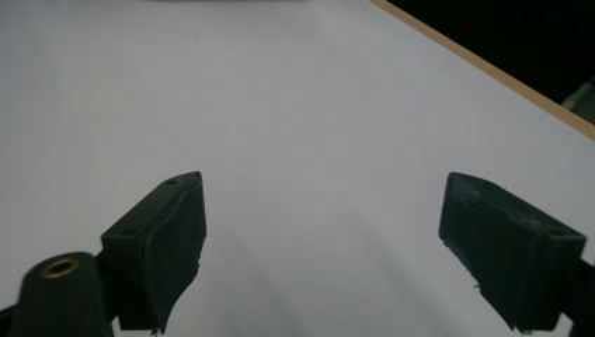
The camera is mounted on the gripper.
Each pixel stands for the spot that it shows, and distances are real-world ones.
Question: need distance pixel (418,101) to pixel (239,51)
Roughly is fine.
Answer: 176 mm

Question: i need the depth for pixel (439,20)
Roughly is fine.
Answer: 1377 mm

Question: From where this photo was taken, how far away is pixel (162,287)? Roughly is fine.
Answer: 68 mm

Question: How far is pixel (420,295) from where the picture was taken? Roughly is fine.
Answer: 158 mm

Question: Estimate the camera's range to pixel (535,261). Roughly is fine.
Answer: 64 mm

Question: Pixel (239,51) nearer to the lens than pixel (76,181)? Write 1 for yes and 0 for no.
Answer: 0

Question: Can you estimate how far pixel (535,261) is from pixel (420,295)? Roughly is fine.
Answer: 105 mm

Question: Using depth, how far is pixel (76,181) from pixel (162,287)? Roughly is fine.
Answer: 128 mm

